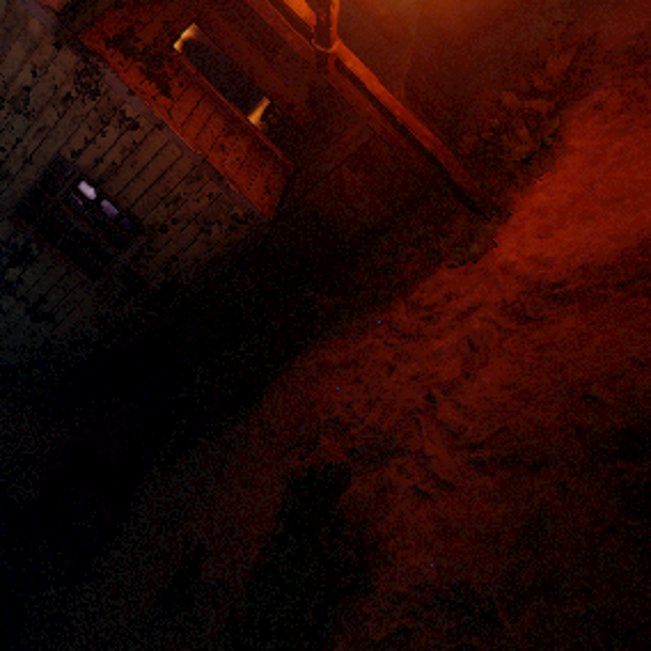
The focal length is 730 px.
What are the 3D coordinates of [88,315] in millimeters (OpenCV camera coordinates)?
(-3402, -143, 10148)

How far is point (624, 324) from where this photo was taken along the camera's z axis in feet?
15.5

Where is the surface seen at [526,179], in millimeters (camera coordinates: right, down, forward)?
(1782, -1318, 6869)

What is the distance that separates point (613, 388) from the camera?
14.4ft

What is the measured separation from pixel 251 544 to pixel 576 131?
15.3 feet

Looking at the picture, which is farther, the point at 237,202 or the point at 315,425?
the point at 237,202

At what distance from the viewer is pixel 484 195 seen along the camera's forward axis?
270 inches

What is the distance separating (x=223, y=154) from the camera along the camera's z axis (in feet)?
28.5

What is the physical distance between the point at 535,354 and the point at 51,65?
19.9 feet

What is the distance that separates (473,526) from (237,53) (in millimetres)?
8089

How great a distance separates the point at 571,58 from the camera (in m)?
6.82

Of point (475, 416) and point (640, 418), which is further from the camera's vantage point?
point (475, 416)

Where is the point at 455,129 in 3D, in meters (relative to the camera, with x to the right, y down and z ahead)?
(1.51, -2.34, 8.96)

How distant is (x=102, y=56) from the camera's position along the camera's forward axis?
7804 millimetres

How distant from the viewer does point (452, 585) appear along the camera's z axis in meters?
4.23

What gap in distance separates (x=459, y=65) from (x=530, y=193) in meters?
4.58

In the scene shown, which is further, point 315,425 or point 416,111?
point 416,111

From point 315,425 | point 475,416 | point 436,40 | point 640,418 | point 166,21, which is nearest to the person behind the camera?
point 640,418

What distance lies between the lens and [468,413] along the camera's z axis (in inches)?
205

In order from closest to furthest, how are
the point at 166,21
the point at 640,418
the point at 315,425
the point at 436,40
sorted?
the point at 640,418
the point at 315,425
the point at 166,21
the point at 436,40

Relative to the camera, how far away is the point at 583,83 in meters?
7.45

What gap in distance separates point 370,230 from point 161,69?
3.15m

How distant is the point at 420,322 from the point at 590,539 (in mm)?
3058
